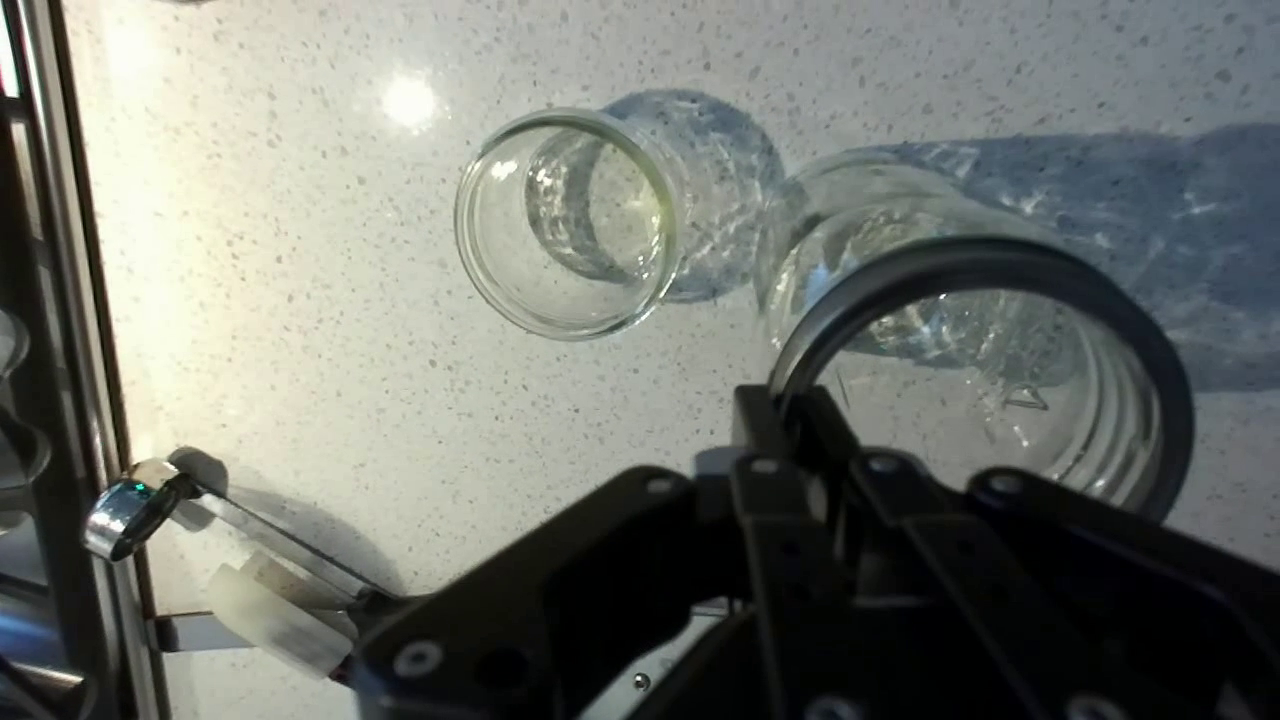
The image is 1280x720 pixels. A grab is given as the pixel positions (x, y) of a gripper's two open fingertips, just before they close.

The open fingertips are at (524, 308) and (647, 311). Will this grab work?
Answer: No

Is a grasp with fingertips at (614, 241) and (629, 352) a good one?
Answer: Yes

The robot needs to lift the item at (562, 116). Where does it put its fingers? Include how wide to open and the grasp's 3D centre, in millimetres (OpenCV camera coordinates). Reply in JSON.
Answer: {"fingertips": [[620, 259], [673, 311]], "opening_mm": 31, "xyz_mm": [1, -32, 301]}

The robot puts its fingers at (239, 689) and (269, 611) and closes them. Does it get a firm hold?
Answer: No

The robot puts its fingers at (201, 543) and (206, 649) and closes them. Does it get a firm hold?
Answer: No

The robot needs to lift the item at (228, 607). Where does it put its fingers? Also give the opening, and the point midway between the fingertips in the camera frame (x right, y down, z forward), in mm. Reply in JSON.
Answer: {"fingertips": [[318, 670], [322, 574]], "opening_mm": 76, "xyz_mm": [-194, 156, 437]}

